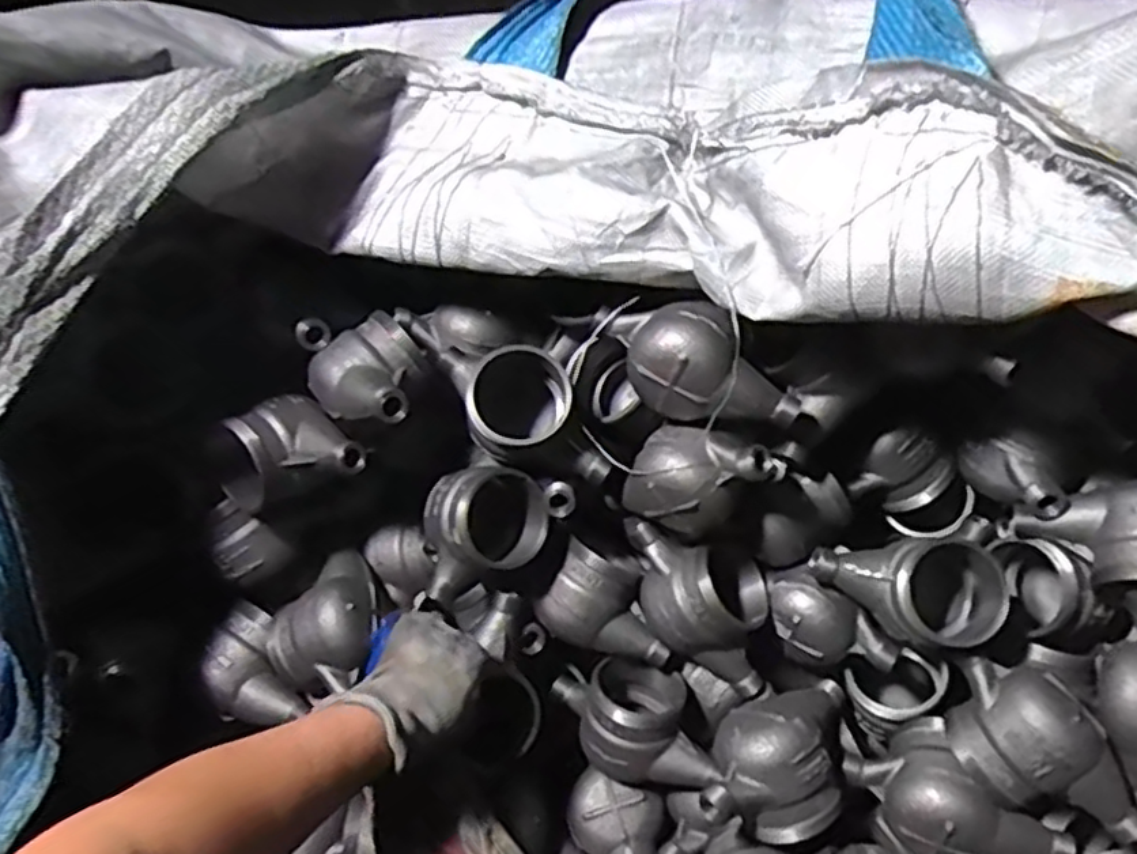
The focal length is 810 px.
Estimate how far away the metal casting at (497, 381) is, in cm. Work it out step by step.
Endpoints: (406, 311), (505, 461)
Actual size ≈ 14.8 cm
Size in pixels = √((505 - 406)² + (461 - 311)²) = 180 px
Distance = focal length × actual size / size in pixels = 810 × 14.8 / 180 = 66.6 cm
